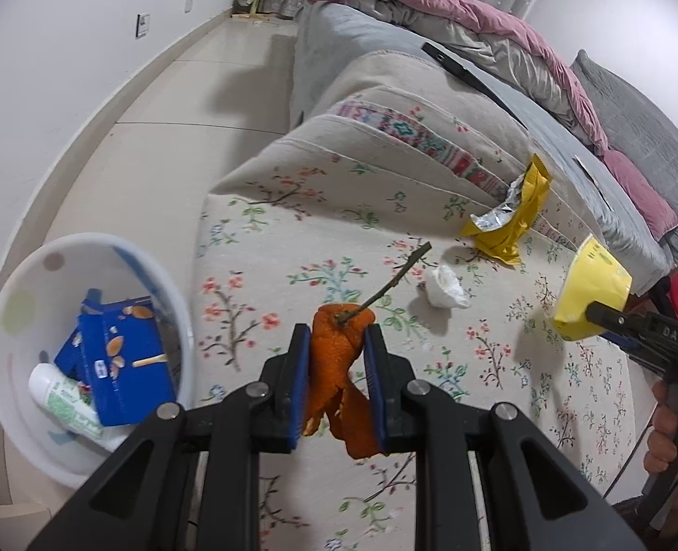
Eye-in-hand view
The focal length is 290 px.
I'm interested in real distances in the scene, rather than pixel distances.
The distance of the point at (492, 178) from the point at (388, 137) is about 12.0 centimetres.
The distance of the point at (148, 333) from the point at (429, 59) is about 33.9 centimetres.
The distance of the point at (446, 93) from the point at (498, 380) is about 24.6 centimetres.
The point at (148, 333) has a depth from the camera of 19.0 centimetres.
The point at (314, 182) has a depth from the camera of 21.4 centimetres.
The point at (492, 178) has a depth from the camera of 24.3 centimetres.
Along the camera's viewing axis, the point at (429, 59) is 21.0 centimetres out.
